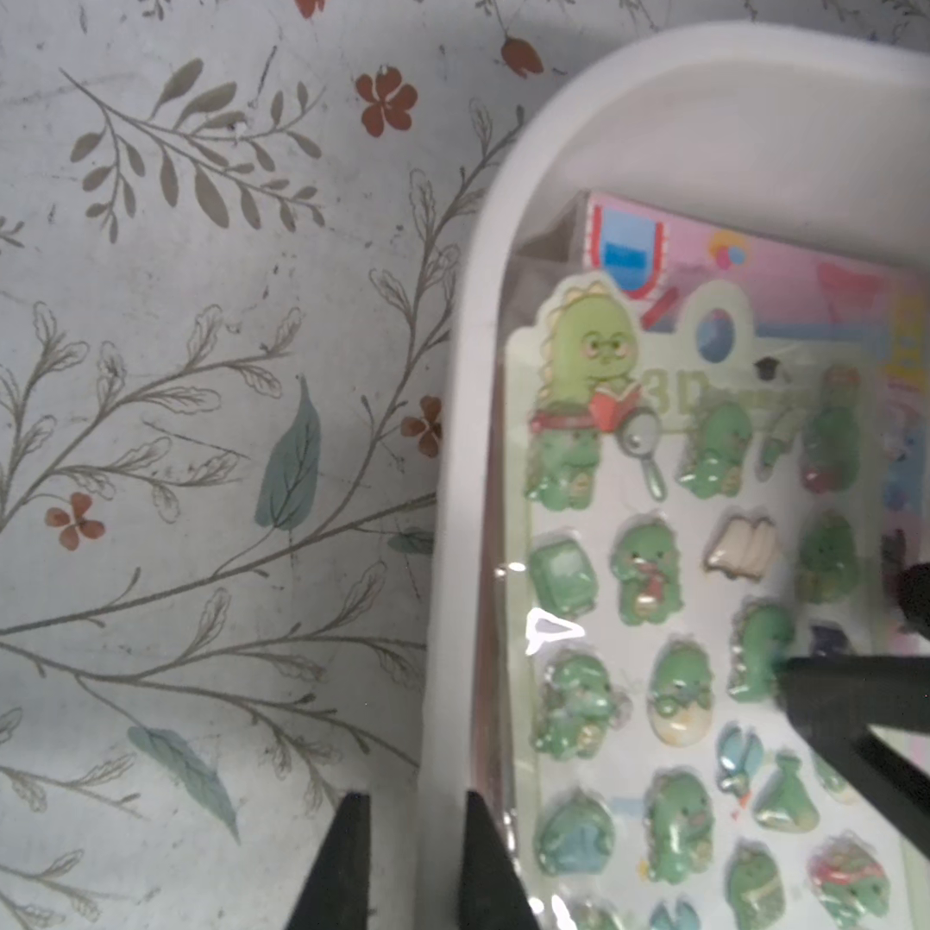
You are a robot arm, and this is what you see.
The off-center distance of the green dinosaur sticker sheet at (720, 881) from the gripper centerline is 0.062 m to the right.
The range from the camera to the green dinosaur sticker sheet is 0.115 m.
